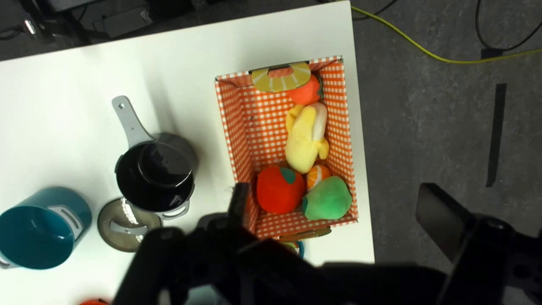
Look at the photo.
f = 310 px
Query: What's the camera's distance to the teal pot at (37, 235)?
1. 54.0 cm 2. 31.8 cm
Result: 1
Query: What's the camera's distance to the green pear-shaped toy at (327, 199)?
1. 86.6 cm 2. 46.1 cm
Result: 2
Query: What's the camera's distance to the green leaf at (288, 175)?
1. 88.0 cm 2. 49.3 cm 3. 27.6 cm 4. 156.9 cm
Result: 2
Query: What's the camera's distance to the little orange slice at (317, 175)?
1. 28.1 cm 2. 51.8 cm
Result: 2
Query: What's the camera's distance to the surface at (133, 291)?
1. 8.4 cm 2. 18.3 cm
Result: 1
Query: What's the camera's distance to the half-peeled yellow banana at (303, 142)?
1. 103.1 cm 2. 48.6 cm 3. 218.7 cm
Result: 2
